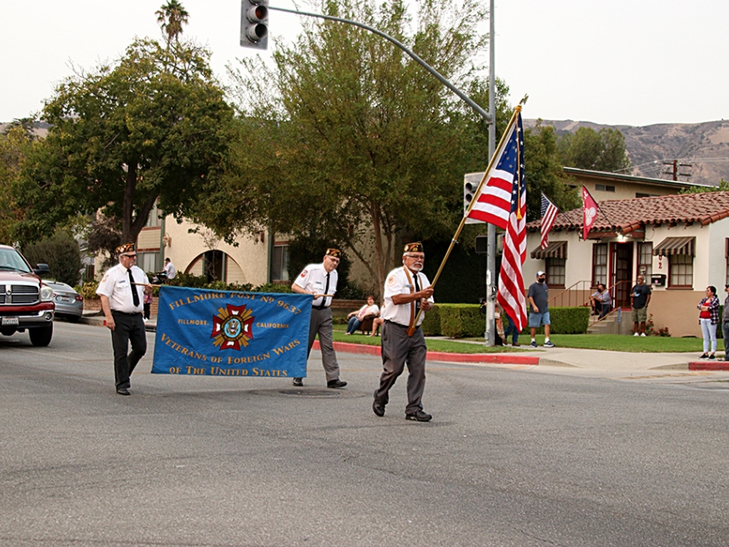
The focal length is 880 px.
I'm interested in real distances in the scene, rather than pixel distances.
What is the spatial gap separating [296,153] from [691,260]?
13912 millimetres

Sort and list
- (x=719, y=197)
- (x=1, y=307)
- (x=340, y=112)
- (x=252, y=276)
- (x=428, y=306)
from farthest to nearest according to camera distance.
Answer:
(x=252, y=276)
(x=719, y=197)
(x=340, y=112)
(x=1, y=307)
(x=428, y=306)

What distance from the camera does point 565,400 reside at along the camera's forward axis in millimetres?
11728

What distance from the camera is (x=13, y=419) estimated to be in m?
9.01

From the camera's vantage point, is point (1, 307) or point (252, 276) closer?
point (1, 307)

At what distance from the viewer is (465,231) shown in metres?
32.7

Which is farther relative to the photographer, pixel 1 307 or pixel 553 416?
pixel 1 307

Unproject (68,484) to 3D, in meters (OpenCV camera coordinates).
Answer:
(-2.09, 1.49, 6.22)

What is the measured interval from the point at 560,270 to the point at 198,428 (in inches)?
1110

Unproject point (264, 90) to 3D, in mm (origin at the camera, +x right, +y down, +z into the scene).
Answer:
(-3536, -6501, 31266)

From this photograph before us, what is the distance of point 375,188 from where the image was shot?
2761 cm

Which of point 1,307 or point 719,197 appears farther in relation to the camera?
point 719,197

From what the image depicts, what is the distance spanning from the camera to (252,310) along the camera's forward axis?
12260 mm

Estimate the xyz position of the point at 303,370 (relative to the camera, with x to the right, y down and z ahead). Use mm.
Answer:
(-850, 1357, 12321)

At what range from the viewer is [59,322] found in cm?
3221

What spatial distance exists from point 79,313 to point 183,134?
9578 millimetres

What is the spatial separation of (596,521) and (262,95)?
89.6 feet

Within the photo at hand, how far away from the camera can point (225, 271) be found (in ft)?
154

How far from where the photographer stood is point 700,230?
29.8 meters

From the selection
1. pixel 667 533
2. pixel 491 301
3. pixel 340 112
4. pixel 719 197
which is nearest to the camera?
pixel 667 533

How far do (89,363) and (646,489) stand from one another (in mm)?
11015

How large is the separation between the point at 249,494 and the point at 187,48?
3824cm

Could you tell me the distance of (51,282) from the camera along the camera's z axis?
1261 inches
